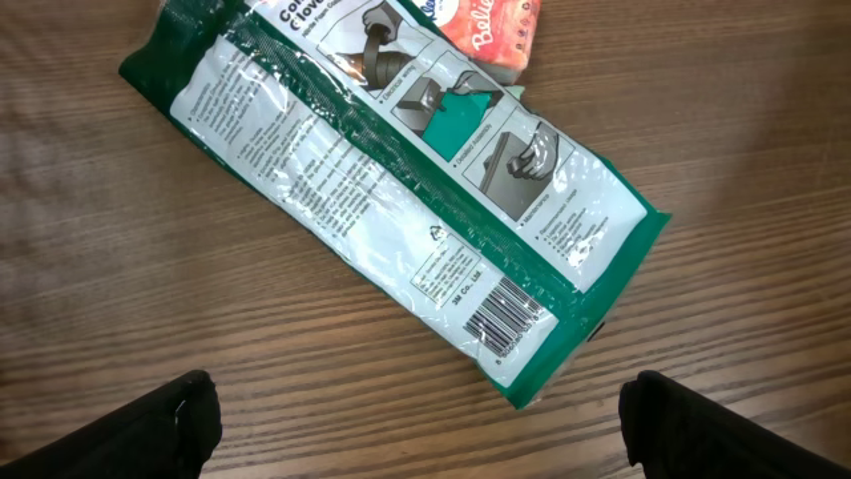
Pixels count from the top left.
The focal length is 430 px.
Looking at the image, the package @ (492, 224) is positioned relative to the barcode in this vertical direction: up.
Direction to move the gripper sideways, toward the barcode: right.
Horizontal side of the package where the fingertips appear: left
